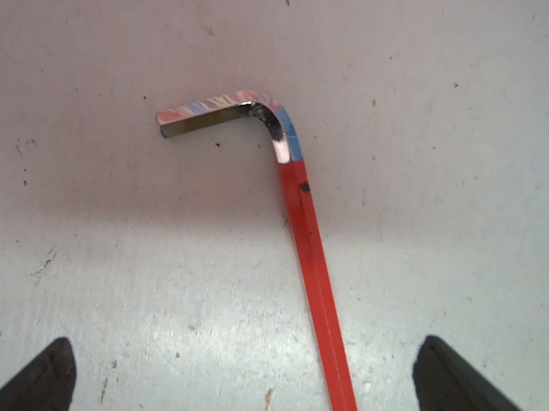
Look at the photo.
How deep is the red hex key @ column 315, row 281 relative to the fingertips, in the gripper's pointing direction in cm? 4.6 centimeters
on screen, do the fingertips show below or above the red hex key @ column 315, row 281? Below
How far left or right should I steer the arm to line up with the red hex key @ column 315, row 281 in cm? Right by 3.1 centimeters
